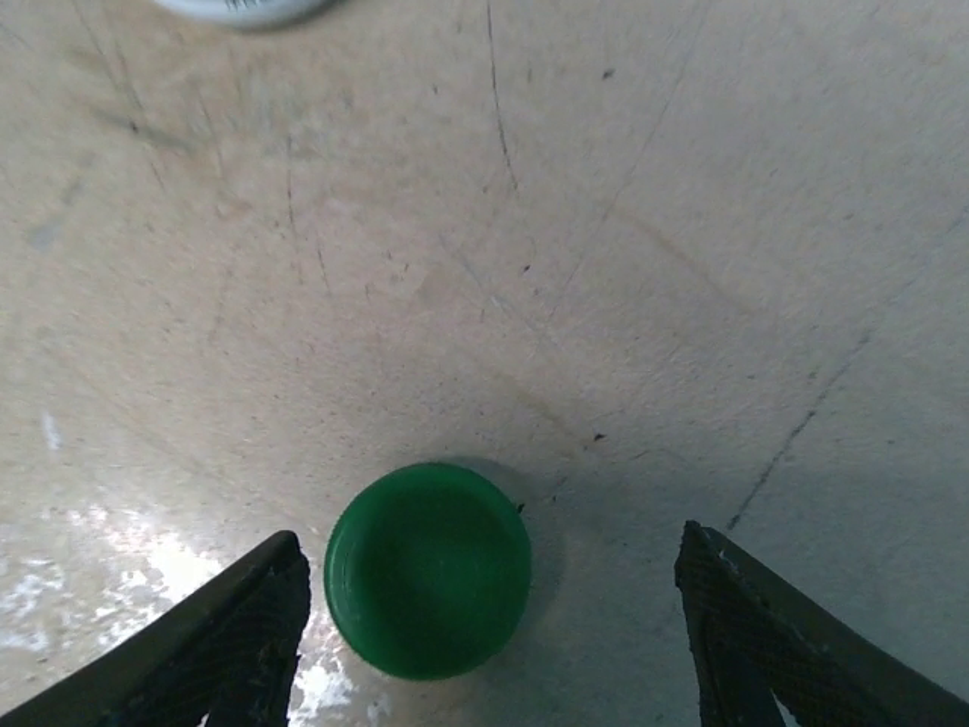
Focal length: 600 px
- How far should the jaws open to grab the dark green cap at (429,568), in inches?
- 1.5 inches
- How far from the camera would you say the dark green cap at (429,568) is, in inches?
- 4.4 inches
